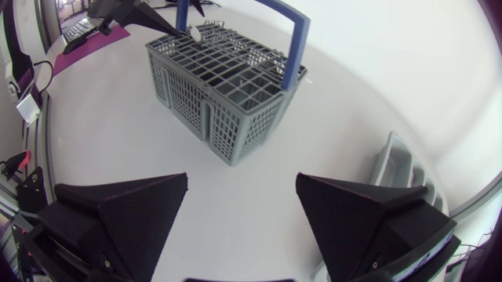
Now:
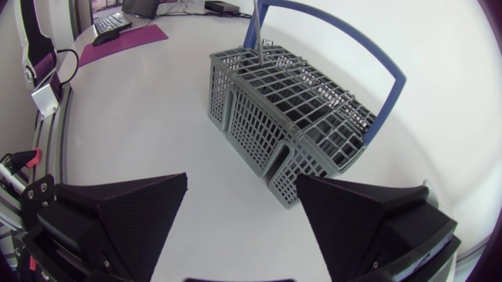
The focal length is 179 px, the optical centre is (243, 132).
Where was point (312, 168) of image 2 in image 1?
[230, 119]
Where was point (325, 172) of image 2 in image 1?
[238, 119]
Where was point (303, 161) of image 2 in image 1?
[222, 114]
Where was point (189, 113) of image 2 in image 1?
[146, 97]
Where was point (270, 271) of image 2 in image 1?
[219, 225]
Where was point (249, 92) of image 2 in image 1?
[178, 66]
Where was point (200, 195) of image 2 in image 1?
[154, 161]
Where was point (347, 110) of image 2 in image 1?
[270, 65]
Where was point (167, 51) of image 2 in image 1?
[128, 47]
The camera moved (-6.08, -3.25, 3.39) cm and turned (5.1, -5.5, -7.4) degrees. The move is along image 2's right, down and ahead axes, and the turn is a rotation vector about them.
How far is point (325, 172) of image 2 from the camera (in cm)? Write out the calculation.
Same point in image 1: (238, 119)
Lens distortion: too large to triangulate
Depth by eye ≈ 15.3 cm
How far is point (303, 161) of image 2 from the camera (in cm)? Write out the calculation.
Same point in image 1: (222, 114)
Lens distortion: small
Without the rotation = (222, 114) rotated by (-5.1, 5.5, 7.4) degrees = (241, 129)
Parallax in x = 241 - 303 = -62 px
Pixels from centre = 241 - 243 = -2 px
Depth = (focal length × move right - pixels from centre × move ahead) / parallax = (179 × (-6.08) - (-2) × 3.39) / (-62) = (-1088.32 - (-6.78)) / (-62) = -1081.54 / (-62) = 17.4 cm
